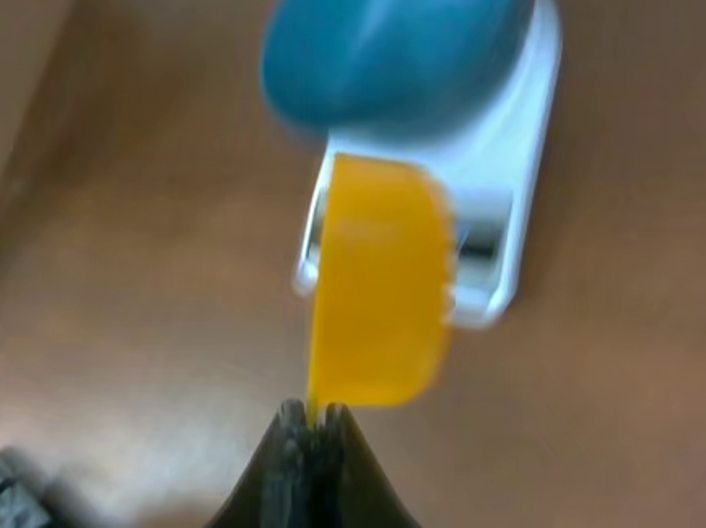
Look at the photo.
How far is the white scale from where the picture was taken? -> 31.9 cm.
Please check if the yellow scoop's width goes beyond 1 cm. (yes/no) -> Yes.
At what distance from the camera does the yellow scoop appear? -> 10.3 cm.
